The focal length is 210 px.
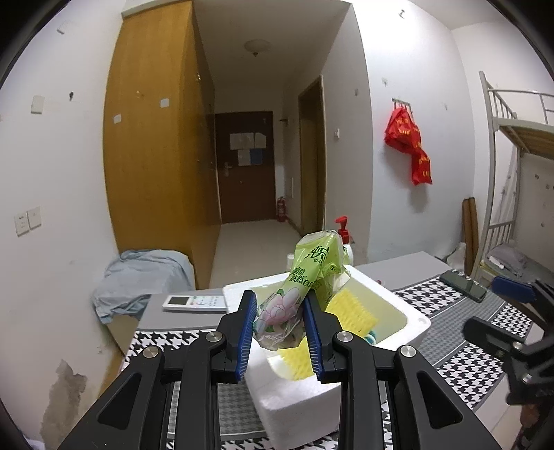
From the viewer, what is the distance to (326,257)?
11.7 centimetres

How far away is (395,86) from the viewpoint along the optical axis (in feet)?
3.655

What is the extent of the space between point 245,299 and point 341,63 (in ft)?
6.760

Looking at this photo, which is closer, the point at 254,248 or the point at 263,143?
the point at 254,248

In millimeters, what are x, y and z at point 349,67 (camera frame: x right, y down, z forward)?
(578, -1408, 1229)

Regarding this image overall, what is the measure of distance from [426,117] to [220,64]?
2.638m

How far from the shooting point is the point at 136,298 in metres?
0.876

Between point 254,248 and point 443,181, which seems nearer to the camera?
point 443,181

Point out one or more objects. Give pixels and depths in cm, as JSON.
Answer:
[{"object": "white foam box", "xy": [412, 312], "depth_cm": 18.4}, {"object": "green tissue pack", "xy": [305, 277], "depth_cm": 11.0}]

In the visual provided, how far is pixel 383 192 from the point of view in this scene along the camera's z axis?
138.5 cm

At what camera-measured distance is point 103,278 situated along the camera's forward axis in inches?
38.72

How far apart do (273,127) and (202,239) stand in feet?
8.751

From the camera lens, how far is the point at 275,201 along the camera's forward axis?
3.970 m

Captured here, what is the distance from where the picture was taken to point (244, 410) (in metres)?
0.228

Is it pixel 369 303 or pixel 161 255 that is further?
pixel 161 255

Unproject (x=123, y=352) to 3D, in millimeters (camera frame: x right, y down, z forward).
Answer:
(-984, 706, 949)

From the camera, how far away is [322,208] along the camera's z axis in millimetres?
2368

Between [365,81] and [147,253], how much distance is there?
1957 millimetres
